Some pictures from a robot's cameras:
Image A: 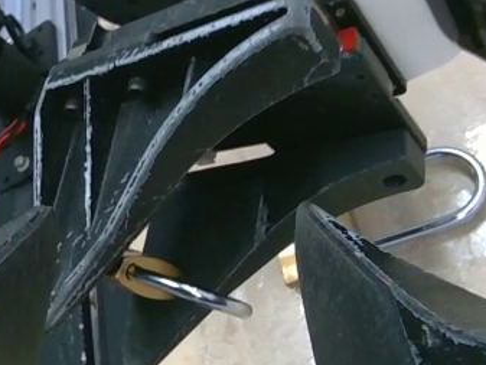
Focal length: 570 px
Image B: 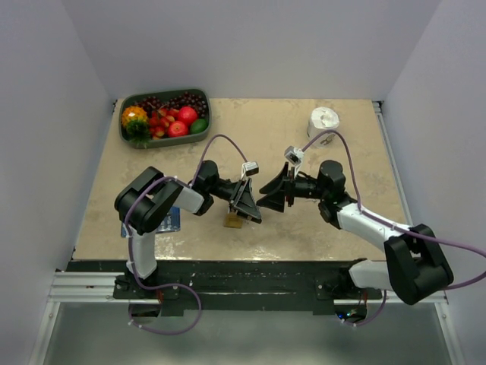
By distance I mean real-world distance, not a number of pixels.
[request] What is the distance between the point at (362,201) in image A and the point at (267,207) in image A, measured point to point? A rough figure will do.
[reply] 3 cm
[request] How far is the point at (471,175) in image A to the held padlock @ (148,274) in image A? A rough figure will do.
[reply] 20 cm
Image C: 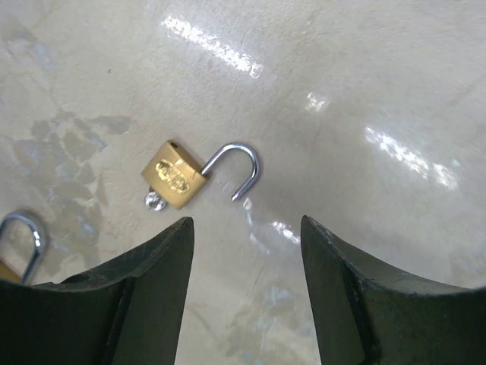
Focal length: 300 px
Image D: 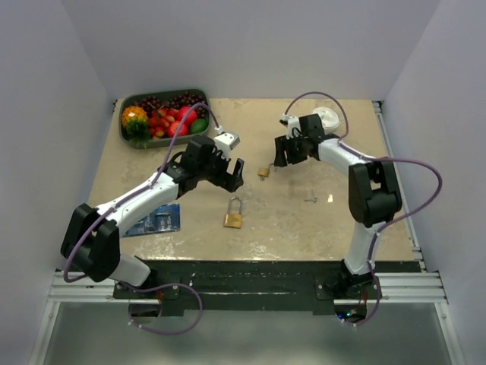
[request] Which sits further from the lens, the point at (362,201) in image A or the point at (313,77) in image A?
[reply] the point at (362,201) in image A
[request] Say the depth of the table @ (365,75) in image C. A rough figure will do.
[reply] 16 cm
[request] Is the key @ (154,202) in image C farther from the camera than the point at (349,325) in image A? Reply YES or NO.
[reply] YES
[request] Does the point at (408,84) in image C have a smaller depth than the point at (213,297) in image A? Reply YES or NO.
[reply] YES
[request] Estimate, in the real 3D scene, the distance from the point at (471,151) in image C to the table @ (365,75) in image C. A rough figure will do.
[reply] 7 cm
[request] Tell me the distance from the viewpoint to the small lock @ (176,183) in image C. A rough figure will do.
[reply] 19 cm
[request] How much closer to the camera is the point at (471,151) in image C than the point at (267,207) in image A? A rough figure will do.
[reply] 4 cm
